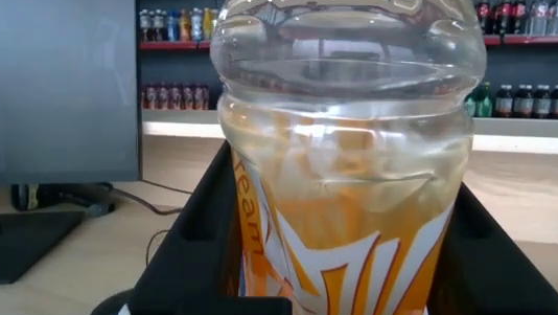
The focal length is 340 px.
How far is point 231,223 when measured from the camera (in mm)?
87

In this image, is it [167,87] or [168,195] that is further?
[167,87]

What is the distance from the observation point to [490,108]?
5.566ft

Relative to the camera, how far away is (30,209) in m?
0.659

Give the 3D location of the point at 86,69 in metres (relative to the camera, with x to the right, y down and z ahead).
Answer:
(-0.248, -0.114, 0.453)

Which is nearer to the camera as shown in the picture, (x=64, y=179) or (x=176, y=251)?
(x=176, y=251)

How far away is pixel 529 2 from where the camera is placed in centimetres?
154.3

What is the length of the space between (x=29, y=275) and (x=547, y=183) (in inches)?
27.96

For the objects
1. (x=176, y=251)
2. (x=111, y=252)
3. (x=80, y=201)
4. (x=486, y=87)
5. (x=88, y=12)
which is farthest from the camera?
(x=486, y=87)

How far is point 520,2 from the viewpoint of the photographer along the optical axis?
153.0cm

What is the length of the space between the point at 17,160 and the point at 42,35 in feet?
0.577

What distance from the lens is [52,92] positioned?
0.466m

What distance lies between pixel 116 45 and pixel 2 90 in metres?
0.164

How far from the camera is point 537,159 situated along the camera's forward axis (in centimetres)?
44.4

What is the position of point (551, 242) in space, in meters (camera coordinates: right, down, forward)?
(0.392, 0.122, 0.468)

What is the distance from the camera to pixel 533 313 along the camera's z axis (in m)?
0.062

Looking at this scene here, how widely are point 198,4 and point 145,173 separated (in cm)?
161.8

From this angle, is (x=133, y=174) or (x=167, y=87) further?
(x=167, y=87)

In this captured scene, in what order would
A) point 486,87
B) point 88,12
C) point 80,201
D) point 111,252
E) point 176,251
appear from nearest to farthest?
1. point 176,251
2. point 88,12
3. point 111,252
4. point 80,201
5. point 486,87

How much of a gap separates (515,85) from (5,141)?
2036mm

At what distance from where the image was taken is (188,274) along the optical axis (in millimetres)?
73

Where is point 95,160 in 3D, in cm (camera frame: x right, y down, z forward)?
(-25.1, 0.4, 48.6)

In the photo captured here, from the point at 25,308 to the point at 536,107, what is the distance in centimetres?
207.2
